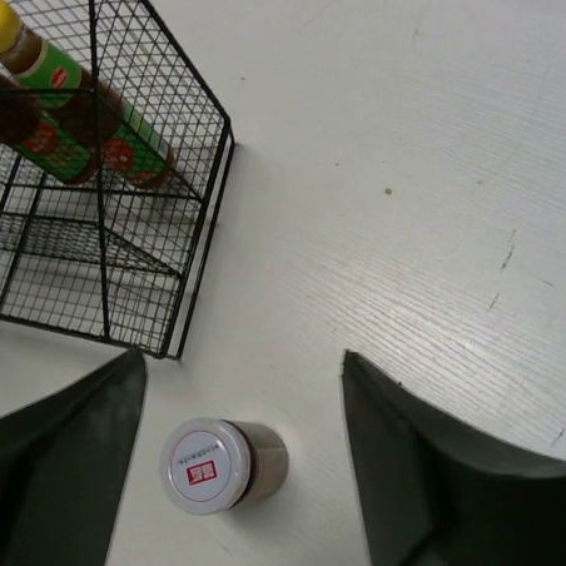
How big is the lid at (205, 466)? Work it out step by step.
True size ≈ 5.9 cm
Opposite edges: (205, 418), (205, 514)
Size in the image = 514 - 418 = 96 px
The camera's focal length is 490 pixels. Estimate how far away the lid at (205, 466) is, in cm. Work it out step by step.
Depth = focal length · true size / size in the image = 490 · 5.9 / 96 = 30.1 cm
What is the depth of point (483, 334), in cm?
36.8
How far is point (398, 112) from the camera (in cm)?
43.8
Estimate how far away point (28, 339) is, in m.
0.522
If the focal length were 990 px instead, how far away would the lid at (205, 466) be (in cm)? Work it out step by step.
Depth = focal length · true size / size in the image = 990 · 5.9 / 96 = 60.8 cm
